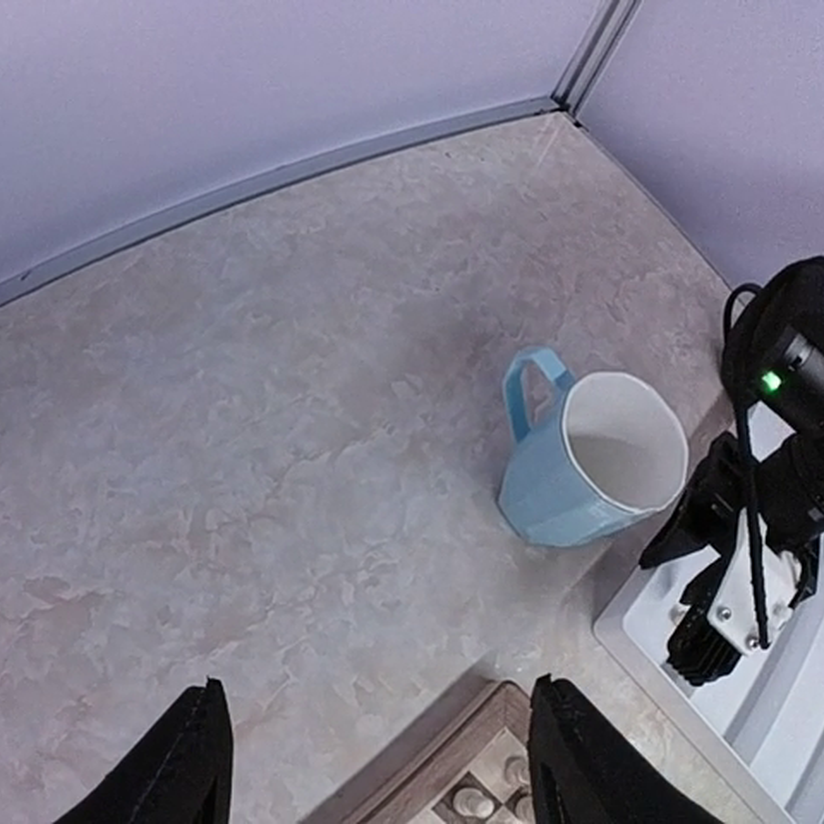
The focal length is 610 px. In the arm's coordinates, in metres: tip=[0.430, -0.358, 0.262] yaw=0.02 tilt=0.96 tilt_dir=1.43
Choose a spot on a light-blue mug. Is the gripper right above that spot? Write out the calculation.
Light-blue mug: pixel (634, 467)
Spot straight below the gripper: (280, 708)
Gap right in the image ≈ 0.202 m
Gap up in the image ≈ 0.129 m
Image right, in the arm's axes = (cos(yaw), sin(yaw)) = (cos(0.02), sin(0.02)) = (1.000, 0.020)
Image up, in the arm's axes = (-sin(yaw), cos(yaw)) = (-0.020, 1.000)
Move = gap right × image right + gap up × image up = 0.202 × (1.000, 0.020) + 0.129 × (-0.020, 1.000) = (0.199, 0.133) m
Goal = tip + move = (0.430, -0.358) + (0.199, 0.133) = (0.629, -0.225) m
Distance to move = √(0.199² + 0.133²) = 0.239 m
Lined up (within 0.02 m)? 0.239 ≥ 0.02, so no
